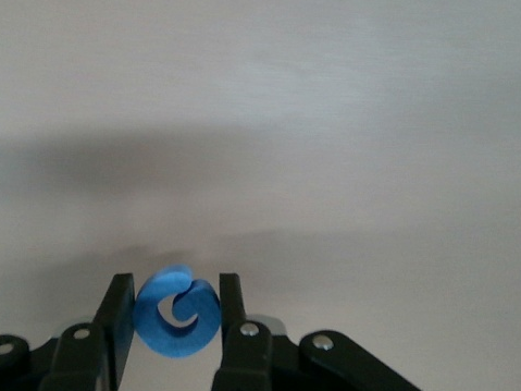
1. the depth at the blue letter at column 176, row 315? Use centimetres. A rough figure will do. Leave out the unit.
15
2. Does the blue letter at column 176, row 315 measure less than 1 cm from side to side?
no
